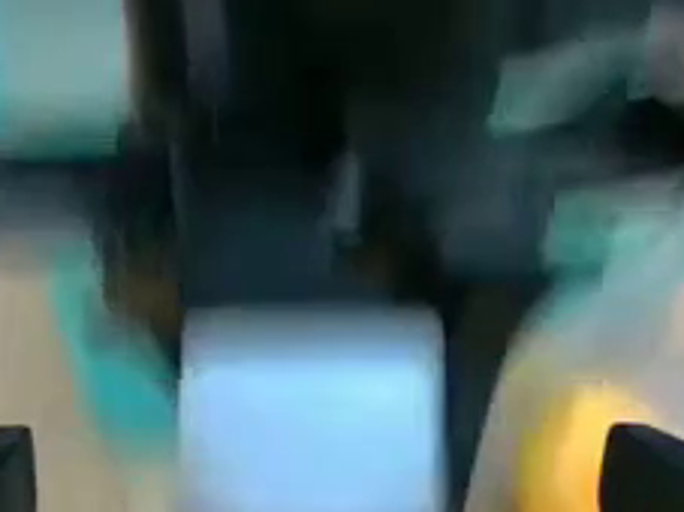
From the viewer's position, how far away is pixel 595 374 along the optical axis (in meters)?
0.380

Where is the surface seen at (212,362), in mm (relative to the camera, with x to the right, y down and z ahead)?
(-18, 14, 129)

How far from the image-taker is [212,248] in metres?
0.126

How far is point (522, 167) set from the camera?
142mm

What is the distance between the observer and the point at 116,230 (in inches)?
5.42

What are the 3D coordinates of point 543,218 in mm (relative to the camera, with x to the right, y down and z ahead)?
(29, -5, 148)

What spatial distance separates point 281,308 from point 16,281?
0.244 metres

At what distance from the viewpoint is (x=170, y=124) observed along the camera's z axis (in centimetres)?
13.0

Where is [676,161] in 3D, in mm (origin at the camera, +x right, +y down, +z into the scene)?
(54, -15, 166)

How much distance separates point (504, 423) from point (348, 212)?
9.37 inches

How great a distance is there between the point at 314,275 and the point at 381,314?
12 millimetres

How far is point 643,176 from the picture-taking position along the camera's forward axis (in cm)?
16.4

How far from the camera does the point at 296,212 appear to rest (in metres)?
0.130

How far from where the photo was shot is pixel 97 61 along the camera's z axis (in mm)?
408

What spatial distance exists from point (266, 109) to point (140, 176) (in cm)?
2.0

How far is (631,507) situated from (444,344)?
0.049m

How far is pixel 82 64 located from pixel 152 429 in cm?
16.8

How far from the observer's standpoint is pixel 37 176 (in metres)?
0.137
